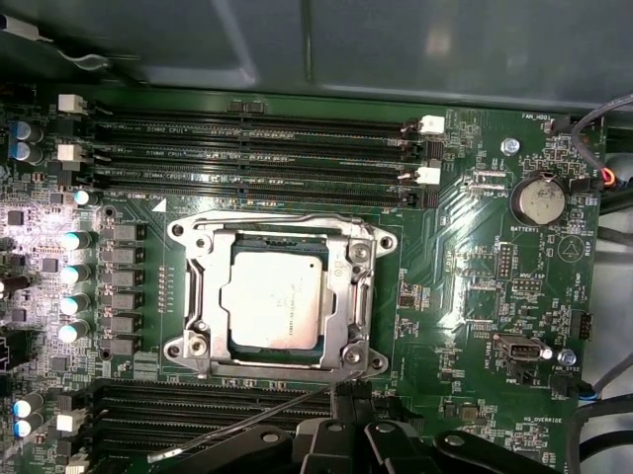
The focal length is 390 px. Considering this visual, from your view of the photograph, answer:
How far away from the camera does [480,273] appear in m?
0.178

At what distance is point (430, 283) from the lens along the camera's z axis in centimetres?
17.8

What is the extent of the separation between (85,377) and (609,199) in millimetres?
262

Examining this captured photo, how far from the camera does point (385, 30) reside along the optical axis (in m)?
0.114

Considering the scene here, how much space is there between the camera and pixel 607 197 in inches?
7.27

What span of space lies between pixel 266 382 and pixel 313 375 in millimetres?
22

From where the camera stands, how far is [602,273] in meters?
0.193

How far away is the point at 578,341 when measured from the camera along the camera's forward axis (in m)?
0.180

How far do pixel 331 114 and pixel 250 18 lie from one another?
66 millimetres

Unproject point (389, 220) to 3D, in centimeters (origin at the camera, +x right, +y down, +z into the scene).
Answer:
(3.4, -1.1, 17.6)

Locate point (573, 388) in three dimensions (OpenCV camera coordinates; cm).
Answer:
(11.2, 6.2, 16.8)

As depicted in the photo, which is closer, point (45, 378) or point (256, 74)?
point (256, 74)

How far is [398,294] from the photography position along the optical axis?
0.585 feet

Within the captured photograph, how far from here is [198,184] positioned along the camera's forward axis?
175mm

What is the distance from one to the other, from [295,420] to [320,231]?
0.276ft

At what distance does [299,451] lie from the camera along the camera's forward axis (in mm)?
98

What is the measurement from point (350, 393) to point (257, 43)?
124 millimetres

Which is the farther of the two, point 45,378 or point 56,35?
point 45,378

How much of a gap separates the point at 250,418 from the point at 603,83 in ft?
0.638

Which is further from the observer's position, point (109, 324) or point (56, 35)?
point (109, 324)

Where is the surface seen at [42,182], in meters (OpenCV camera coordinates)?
(-0.124, -0.028, 0.176)
